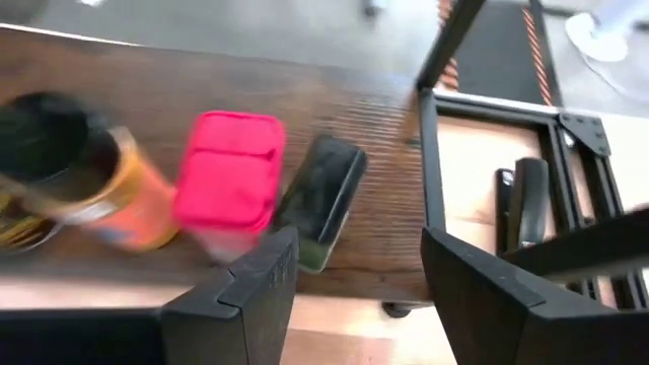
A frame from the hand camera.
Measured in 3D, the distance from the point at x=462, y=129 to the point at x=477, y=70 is 1351mm.
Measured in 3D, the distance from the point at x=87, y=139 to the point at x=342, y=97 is 197mm.
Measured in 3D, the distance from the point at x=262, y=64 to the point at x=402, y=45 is 1469mm.
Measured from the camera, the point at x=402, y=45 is 1582mm away.
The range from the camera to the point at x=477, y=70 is 1575mm.
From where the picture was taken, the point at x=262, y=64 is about 289mm away.
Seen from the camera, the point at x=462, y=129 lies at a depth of 428mm.
